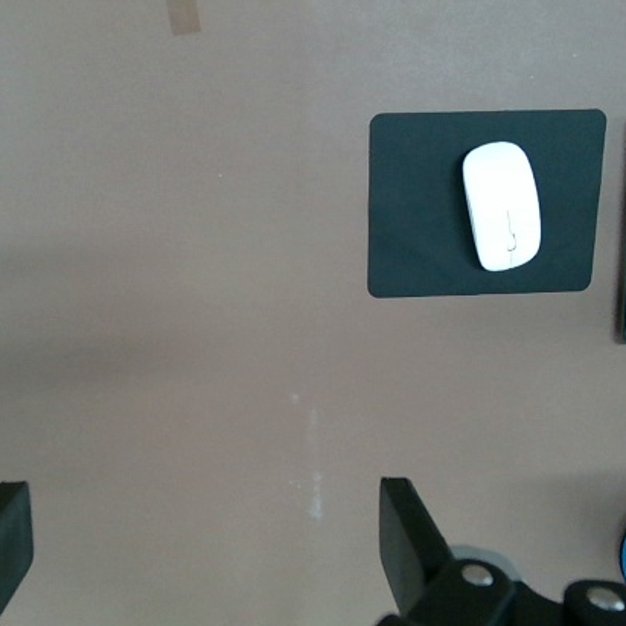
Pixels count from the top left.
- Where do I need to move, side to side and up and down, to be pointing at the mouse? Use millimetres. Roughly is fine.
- Right 230 mm, up 106 mm
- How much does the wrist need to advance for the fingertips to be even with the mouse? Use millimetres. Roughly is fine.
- 354 mm
